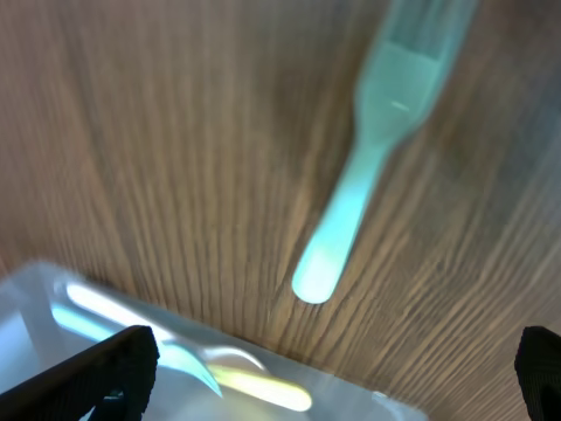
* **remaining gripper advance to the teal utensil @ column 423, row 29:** 2.6 in
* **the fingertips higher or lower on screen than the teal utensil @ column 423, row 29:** lower
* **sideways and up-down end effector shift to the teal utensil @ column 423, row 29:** right by 1.2 in, up by 2.9 in
